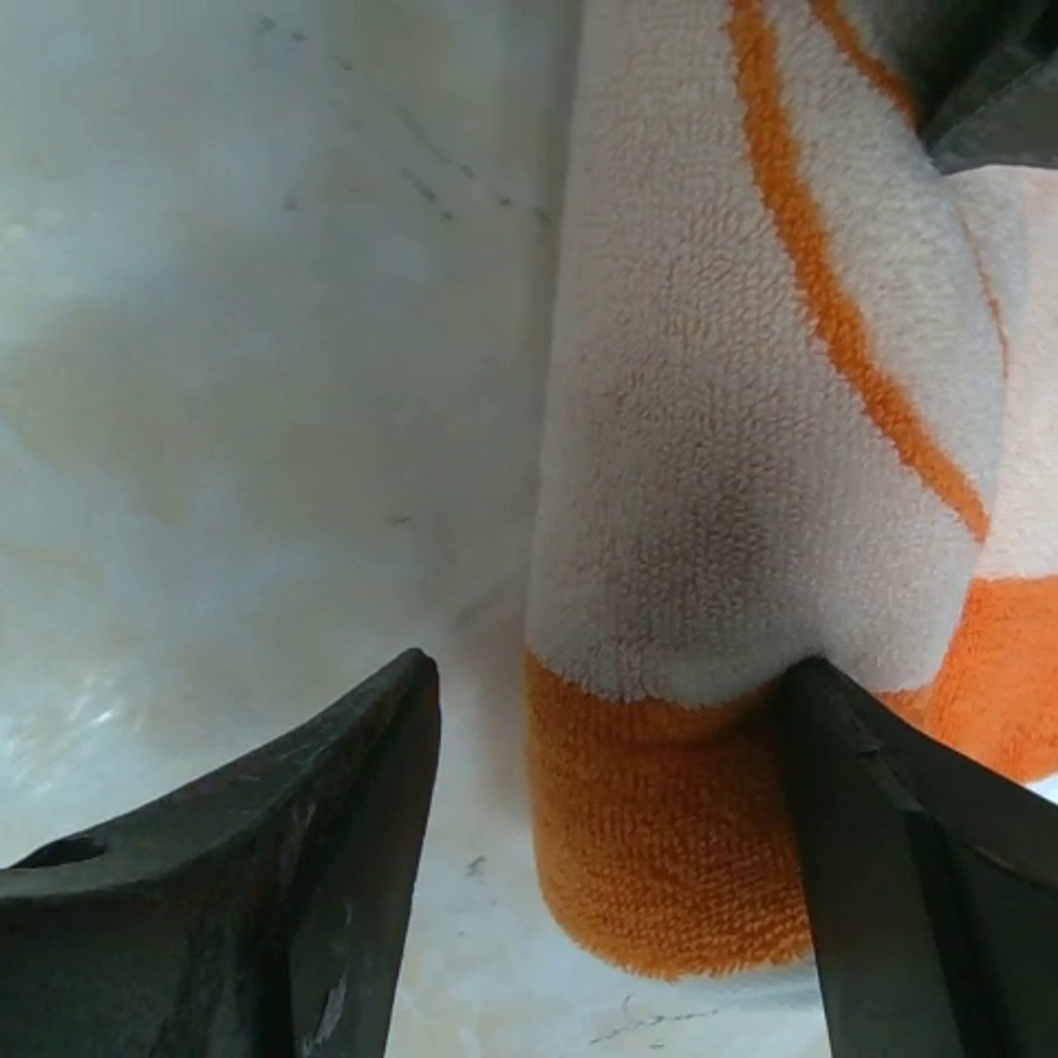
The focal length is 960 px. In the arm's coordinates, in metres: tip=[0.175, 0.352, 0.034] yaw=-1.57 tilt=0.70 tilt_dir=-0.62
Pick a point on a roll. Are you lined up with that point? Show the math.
Roll: at (697, 816)
Where the gripper would land, going straight down: (614, 666)
Error right in the picture ≈ 0.004 m
Error up in the picture ≈ -0.015 m
Picture right, in the arm's axes = (cos(yaw), sin(yaw)) = (cos(-1.57), sin(-1.57)) = (0.001, -1.000)
Picture up, in the arm's axes = (-sin(yaw), cos(yaw)) = (1.000, 0.001)
Move = error right · picture right + error up · picture up = 0.004 · (0.001, -1.000) + (-0.015) · (1.000, 0.001) = (-0.015, -0.004) m
New position = tip + move = (0.175, 0.352) + (-0.015, -0.004) = (0.160, 0.348) m
Distance to move = √((-0.015)² + (-0.004)²) = 0.016 m
Lined up (within 0.02 m)? 0.016 < 0.02, so yes
